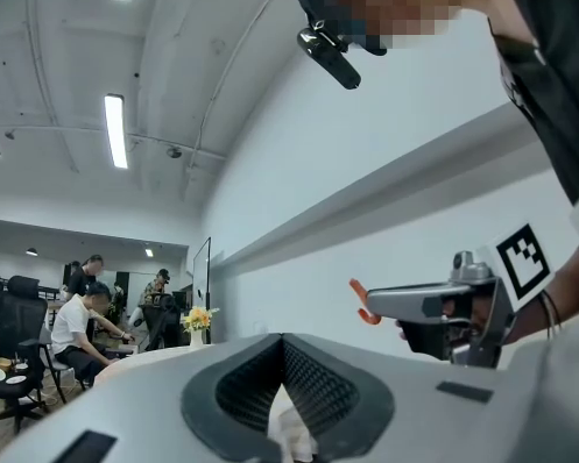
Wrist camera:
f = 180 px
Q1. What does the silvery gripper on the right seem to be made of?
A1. It seems to be made mostly of metal.

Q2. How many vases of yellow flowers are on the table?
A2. Just one.

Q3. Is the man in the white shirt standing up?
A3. No, he is sitting down.

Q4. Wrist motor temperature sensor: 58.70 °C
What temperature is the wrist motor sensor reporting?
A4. The wrist motor sensor is reporting 58.70 °C.

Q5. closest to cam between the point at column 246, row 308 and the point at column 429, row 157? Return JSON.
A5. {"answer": "point at column 429, row 157"}

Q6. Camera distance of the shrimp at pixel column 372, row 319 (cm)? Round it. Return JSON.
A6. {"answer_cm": 17}

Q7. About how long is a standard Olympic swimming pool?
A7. 50 metres.

